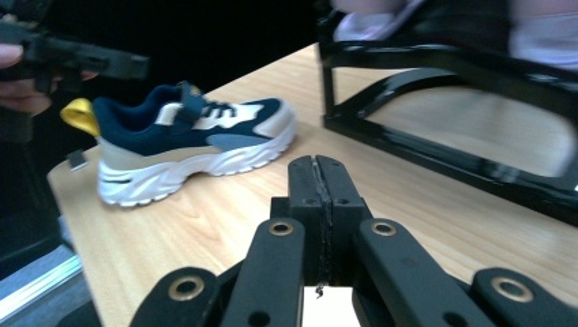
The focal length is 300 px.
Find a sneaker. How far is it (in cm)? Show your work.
Location: (181, 135)
Endpoints: (101, 153), (295, 121)
Size in pixels = √((295 - 101)² + (153 - 121)²) = 197 px
Real size ≈ 20.0 cm
Depth = focal length · real size / size in pixels = 300 · 20.0 / 197 = 30.5 cm
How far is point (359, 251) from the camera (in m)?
0.07
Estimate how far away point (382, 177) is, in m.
0.28
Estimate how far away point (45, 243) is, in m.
0.33
